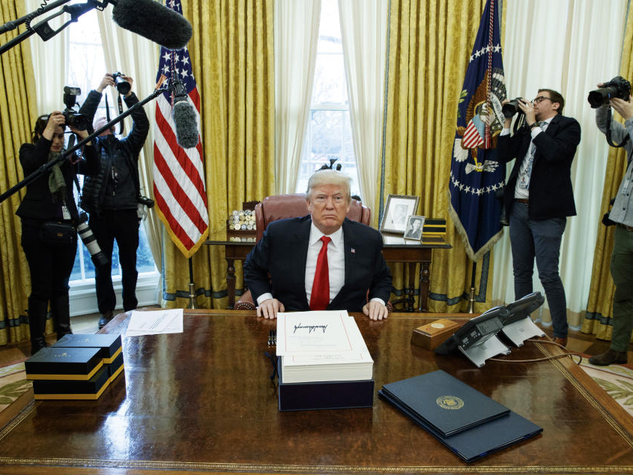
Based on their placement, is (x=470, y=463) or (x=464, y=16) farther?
(x=464, y=16)

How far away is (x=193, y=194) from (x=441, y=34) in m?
2.13

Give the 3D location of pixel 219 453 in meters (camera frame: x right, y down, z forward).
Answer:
(-0.19, 0.43, 0.91)

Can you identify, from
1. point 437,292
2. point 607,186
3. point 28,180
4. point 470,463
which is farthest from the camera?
point 437,292

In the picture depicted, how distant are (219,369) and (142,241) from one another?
9.39ft

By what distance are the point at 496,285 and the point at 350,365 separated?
295cm

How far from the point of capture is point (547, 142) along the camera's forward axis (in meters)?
2.55

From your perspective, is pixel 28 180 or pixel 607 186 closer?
pixel 28 180

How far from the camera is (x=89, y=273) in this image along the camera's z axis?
364 centimetres

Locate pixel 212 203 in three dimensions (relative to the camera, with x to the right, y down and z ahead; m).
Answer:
(-0.80, -0.26, 3.48)

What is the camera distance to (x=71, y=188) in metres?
2.74

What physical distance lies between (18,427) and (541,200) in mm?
2690

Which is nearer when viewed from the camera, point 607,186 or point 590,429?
point 590,429

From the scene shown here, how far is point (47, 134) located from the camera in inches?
95.1

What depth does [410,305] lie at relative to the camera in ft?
11.5

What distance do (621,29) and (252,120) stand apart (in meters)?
2.68

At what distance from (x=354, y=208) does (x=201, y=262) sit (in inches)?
63.9

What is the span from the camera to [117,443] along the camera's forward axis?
3.09 feet

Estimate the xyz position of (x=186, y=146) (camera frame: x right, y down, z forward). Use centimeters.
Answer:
(-43, -30, 149)

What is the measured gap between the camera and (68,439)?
0.95m

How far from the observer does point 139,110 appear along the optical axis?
10.2 feet

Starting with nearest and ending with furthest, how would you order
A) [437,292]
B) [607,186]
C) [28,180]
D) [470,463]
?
[470,463] → [28,180] → [607,186] → [437,292]

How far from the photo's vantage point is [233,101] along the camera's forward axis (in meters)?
3.36
